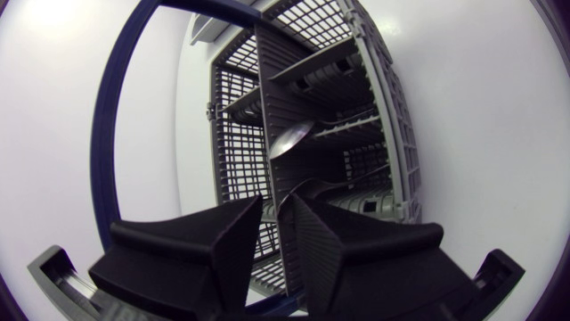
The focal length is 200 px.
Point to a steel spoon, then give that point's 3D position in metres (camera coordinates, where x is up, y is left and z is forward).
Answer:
(291, 140), at (0.003, -0.009, 0.120)

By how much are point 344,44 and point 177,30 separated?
88.7 cm

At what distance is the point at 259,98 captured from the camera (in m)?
0.16

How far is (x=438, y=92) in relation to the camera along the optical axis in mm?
142

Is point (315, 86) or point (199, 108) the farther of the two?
point (199, 108)

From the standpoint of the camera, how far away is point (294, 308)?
105 millimetres

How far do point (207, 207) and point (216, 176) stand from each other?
30.1 centimetres

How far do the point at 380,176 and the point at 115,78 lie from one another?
8.56 inches

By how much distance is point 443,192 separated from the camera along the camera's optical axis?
136 millimetres

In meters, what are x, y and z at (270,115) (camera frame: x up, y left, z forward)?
(0.021, 0.004, 0.138)

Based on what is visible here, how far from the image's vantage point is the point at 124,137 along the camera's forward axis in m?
0.49

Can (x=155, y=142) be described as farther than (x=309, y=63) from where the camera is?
Yes

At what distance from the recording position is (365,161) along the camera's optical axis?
19.3 cm

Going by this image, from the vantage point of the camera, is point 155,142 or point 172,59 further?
point 172,59

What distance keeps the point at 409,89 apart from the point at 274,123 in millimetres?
141

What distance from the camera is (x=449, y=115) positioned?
5.32 inches

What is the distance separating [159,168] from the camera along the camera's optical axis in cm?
56.2

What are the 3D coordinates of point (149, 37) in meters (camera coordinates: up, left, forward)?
(0.434, 0.510, 0.604)
